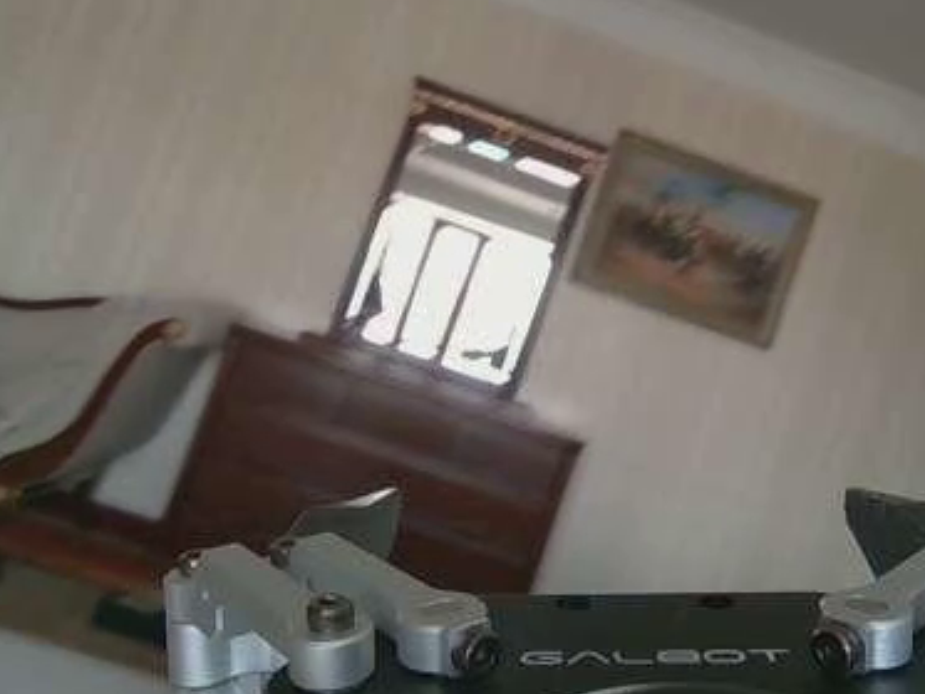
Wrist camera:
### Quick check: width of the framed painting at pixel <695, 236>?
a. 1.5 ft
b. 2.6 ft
b

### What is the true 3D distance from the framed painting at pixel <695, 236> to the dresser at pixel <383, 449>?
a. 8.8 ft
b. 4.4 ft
b

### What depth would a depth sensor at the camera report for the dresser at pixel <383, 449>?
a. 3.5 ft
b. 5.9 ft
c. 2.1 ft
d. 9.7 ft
d

